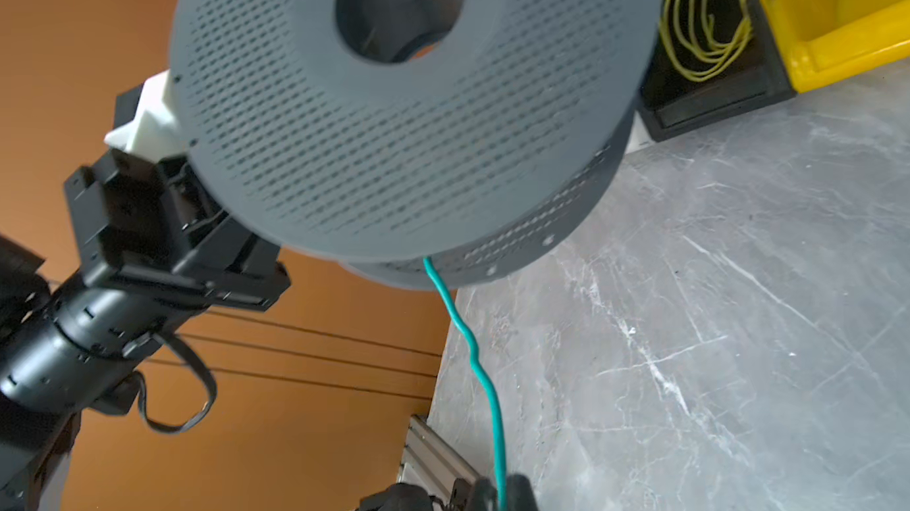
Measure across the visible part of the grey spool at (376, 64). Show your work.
Physical size ~ 19.1 cm
Edge pixels: (171, 64), (646, 64)
Size in the image = 646 - 171 = 475 px
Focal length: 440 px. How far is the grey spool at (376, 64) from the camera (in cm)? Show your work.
Depth = focal length * physical size / size in the image = 440 * 19.1 / 475 = 17.7 cm
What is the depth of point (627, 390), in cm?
39.3
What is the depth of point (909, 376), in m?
0.237
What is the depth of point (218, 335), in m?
0.641
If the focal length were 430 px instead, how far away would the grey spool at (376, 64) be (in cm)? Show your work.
Depth = focal length * physical size / size in the image = 430 * 19.1 / 475 = 17.3 cm
